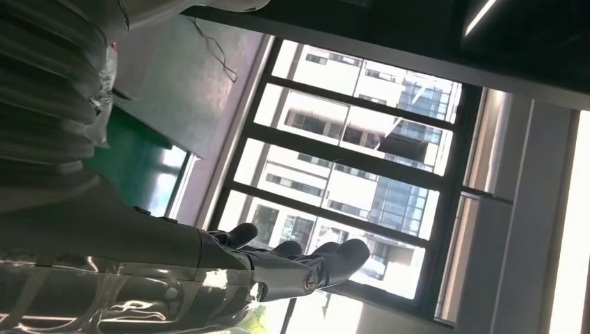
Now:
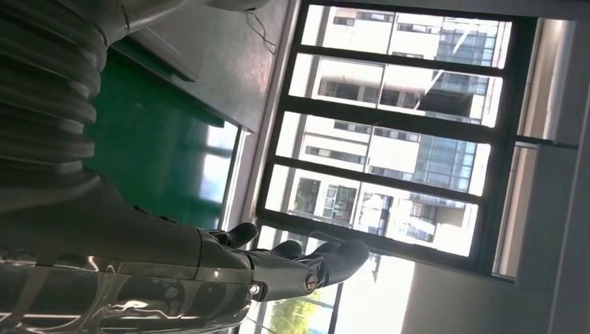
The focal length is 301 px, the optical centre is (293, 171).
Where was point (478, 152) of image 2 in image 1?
[429, 197]
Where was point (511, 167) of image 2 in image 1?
[457, 215]
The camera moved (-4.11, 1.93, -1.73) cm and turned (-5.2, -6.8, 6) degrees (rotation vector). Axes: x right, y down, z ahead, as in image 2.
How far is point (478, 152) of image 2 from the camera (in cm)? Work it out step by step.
In image 1: (429, 197)
Lens distortion: small
Corrected for the turn = (429, 197) rotated by (5.2, 6.8, -6) degrees = (475, 153)
Parallax in x = 475 − 478 = -3 px, too small to triangulate
Depth ≈ 197.7 cm
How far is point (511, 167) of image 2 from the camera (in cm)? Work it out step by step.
In image 1: (457, 215)
Lens distortion: small
Corrected for the turn = (457, 215) rotated by (5.2, 6.8, -6) degrees = (508, 169)
Parallax in x = 508 − 511 = -3 px, too small to triangulate
Depth ≈ 191.4 cm
